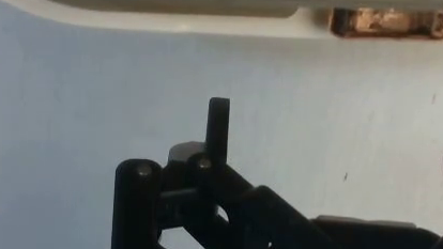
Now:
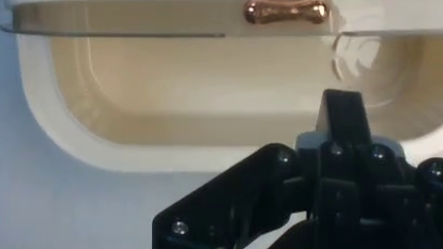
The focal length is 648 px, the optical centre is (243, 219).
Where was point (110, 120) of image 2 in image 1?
out of view
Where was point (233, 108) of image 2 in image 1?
out of view
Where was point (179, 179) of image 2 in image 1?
[192, 54]
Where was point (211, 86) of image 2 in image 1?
out of view
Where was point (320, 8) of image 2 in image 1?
out of view
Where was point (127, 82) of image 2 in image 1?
out of view
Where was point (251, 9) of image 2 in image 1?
out of view
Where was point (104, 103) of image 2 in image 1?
out of view
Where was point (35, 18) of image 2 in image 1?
out of view
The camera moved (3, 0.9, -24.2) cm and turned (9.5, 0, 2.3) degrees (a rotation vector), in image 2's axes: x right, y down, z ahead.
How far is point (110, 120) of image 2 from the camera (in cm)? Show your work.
In image 1: out of view, so can't triangulate
Depth ≈ 56.4 cm
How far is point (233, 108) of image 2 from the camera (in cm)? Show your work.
In image 1: out of view, so can't triangulate
Depth ≈ 61.1 cm
